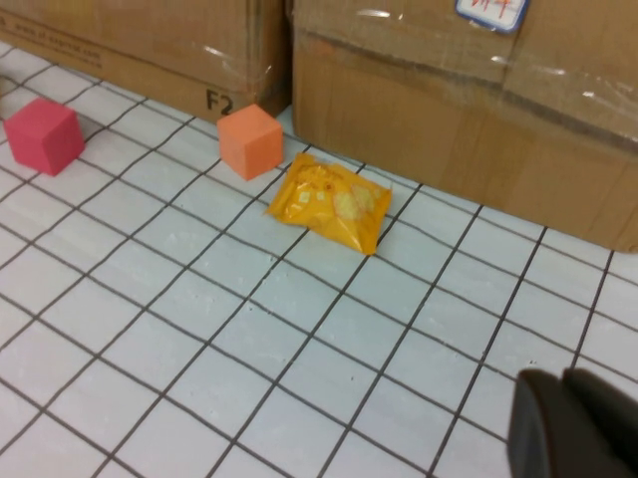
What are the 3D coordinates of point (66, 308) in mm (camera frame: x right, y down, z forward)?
(-149, 33, 363)

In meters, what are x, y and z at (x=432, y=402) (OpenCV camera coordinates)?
(0.065, 0.085, 0.341)

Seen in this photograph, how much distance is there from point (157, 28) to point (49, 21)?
0.118 m

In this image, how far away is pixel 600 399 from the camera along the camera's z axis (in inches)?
3.96

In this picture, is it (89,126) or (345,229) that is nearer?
(345,229)

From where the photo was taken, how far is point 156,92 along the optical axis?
0.489 metres

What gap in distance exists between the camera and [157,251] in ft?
1.299

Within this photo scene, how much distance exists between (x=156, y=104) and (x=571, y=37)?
0.315 metres

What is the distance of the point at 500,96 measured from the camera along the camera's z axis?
0.372 m

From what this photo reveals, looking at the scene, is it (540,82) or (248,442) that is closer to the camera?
(248,442)

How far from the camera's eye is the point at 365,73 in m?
0.408

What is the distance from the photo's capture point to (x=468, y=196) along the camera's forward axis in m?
0.445

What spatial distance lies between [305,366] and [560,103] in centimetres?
21.4

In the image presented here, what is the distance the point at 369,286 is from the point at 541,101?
0.152 meters

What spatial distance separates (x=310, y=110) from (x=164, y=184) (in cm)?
12.1

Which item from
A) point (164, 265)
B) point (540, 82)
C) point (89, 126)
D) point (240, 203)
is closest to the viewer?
point (540, 82)

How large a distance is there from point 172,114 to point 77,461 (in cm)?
28.3

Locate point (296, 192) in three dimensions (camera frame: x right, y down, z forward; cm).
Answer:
(-1.4, -4.0, 40.8)

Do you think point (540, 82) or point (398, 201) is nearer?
point (540, 82)

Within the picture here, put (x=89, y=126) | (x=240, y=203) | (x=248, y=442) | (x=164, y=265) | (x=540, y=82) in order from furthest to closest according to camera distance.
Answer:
(x=89, y=126)
(x=240, y=203)
(x=164, y=265)
(x=540, y=82)
(x=248, y=442)

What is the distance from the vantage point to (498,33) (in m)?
0.347

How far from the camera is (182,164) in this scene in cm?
45.1

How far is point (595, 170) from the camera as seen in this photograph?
0.383 meters
